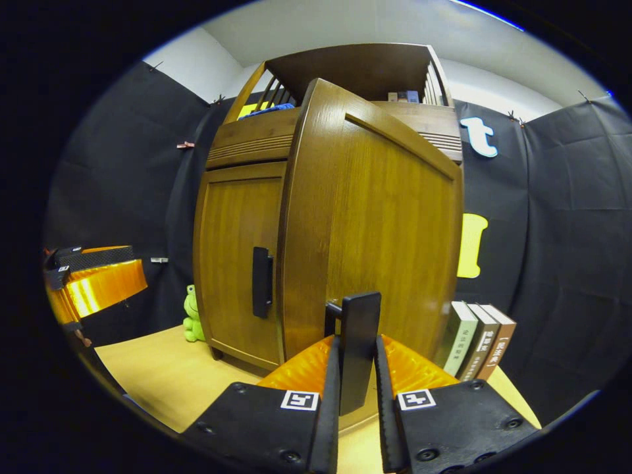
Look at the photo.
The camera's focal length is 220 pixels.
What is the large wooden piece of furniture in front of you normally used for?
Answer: It is a cabinet, normally used for storing things behind its doors.
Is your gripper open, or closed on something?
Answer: Closed on a black door handle
how about the point at (421, 106), is it farther than 20 centimeters from the camera
Return JSON.
Answer: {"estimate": true}
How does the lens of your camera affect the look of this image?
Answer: It gives a wide fisheye view with curved edges and black corners around the scene.
